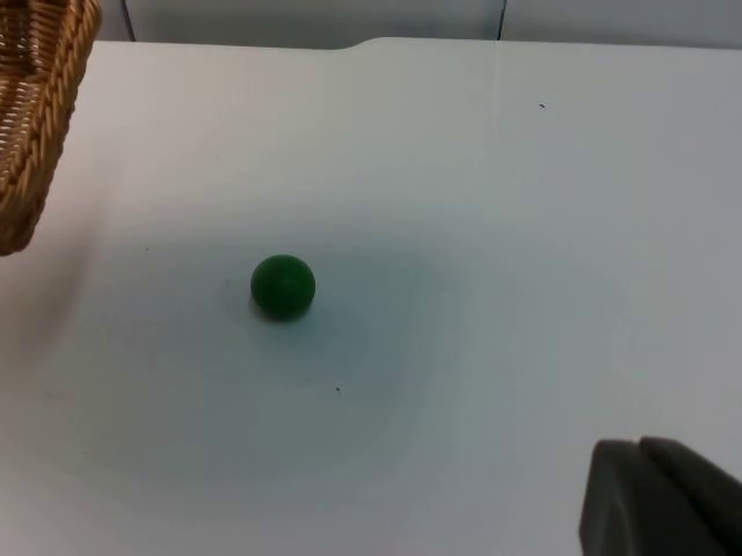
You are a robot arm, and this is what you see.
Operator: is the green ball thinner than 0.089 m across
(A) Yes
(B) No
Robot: (A) Yes
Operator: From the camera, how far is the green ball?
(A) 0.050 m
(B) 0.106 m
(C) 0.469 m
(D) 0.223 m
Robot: (C) 0.469 m
